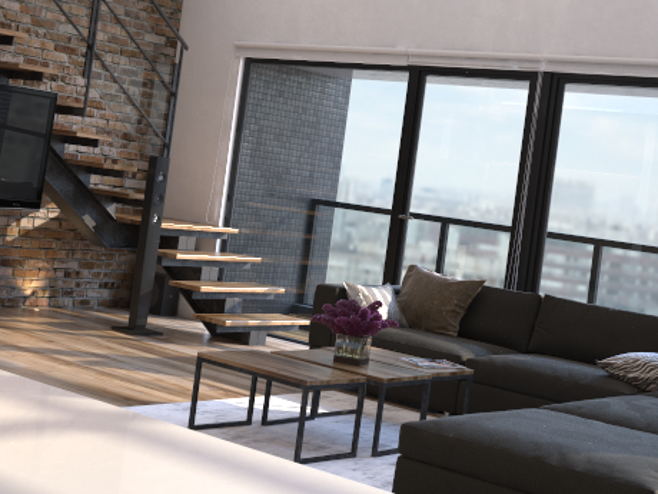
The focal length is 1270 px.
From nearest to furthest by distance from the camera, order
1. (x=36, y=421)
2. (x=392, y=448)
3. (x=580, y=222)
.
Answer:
(x=36, y=421) → (x=392, y=448) → (x=580, y=222)

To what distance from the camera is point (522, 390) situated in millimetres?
6627

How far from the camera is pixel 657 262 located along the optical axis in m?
7.58

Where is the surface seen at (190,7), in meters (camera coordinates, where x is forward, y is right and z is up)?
(9.93, -1.09, 1.89)

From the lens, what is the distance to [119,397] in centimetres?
627

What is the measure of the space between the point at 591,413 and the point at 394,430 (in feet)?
4.05

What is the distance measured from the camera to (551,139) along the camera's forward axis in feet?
26.3

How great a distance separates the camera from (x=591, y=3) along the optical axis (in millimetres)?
7800

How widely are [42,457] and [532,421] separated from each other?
3172 mm

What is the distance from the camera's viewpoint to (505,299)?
7559mm

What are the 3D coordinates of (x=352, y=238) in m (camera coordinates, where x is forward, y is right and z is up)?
(8.95, 0.17, 0.06)

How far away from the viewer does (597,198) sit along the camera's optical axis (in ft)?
25.7

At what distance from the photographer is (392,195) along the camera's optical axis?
28.7 ft

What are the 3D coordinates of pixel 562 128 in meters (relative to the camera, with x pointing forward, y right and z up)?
(7.99, 1.47, 0.75)

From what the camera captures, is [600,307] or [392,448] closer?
[392,448]

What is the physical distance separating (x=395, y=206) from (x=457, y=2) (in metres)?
1.45

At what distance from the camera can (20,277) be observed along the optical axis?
9.12m

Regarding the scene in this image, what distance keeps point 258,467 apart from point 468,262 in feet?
21.0

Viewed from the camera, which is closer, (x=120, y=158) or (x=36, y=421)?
(x=36, y=421)

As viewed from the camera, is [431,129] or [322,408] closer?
[322,408]

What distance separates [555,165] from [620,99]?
23.0 inches

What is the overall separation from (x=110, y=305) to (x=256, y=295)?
1.38 m

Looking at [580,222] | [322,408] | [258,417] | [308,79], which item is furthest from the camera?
[308,79]
